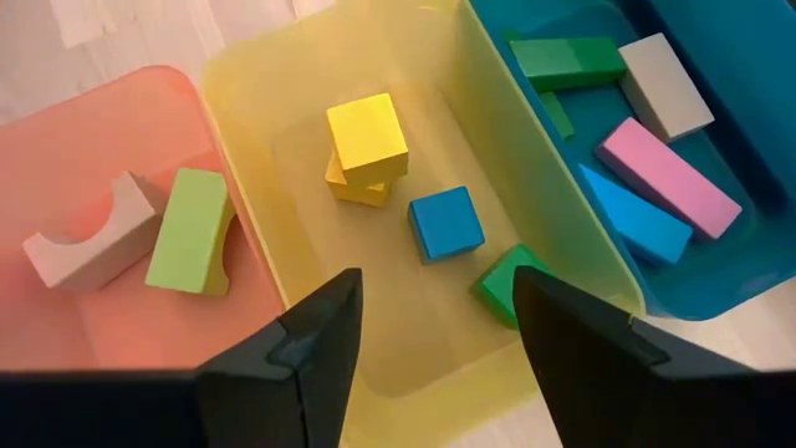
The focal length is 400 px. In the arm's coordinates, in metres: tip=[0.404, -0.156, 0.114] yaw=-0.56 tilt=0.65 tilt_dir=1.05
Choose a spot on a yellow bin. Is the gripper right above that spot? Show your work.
Yellow bin: pixel (373, 324)
Spot straight below the gripper: (423, 319)
Gap right in the picture ≈ -0.027 m
Gap up in the picture ≈ -0.003 m
Picture right, in the arm's axes = (cos(yaw), sin(yaw)) = (cos(-0.56), sin(-0.56)) = (0.847, -0.531)
Picture up, in the arm's axes = (-sin(yaw), cos(yaw)) = (0.531, 0.847)
Move = gap right · picture right + gap up · picture up = -0.027 · (0.847, -0.531) + (-0.003) · (0.531, 0.847) = (-0.024, 0.012) m
Target = tip + move = (0.404, -0.156) + (-0.024, 0.012) = (0.380, -0.144) m
Distance to move = √((-0.024)² + 0.012²) = 0.027 m
Lined up (within 0.02 m)? 0.027 ≥ 0.02, so no
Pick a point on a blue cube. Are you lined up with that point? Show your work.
Blue cube: pixel (444, 224)
Spot straight below the gripper: (423, 319)
Gap right in the picture ≈ 0.010 m
Gap up in the picture ≈ 0.043 m
Picture right, in the arm's axes = (cos(yaw), sin(yaw)) = (cos(-0.56), sin(-0.56)) = (0.847, -0.531)
Picture up, in the arm's axes = (-sin(yaw), cos(yaw)) = (0.531, 0.847)
Move = gap right · picture right + gap up · picture up = 0.010 · (0.847, -0.531) + 0.043 · (0.531, 0.847) = (0.031, 0.031) m
Target = tip + move = (0.404, -0.156) + (0.031, 0.031) = (0.435, -0.125) m
Distance to move = √(0.031² + 0.031²) = 0.044 m
Lined up (within 0.02 m)? 0.044 ≥ 0.02, so no
